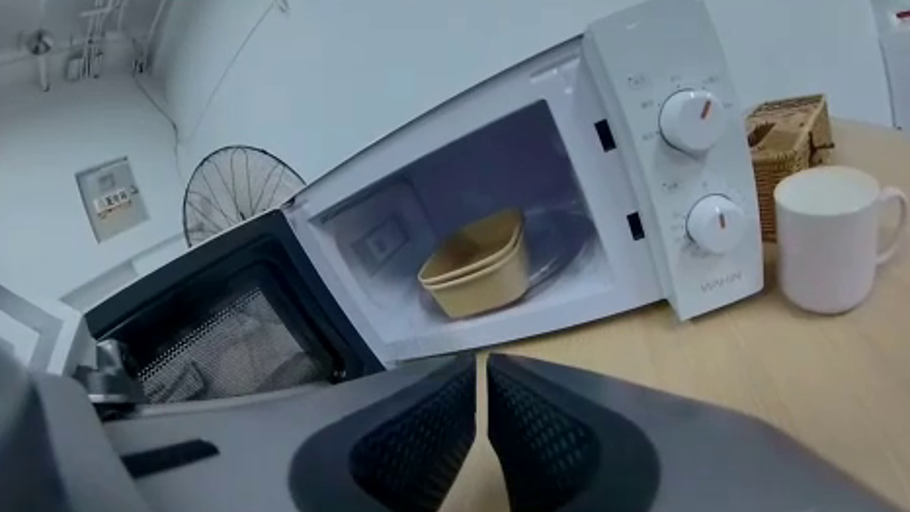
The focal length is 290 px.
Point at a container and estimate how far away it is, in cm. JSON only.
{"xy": [473, 266], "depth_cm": 29.0}
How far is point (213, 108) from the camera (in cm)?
159.7
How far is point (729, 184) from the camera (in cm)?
17.9
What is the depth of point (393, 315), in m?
0.383
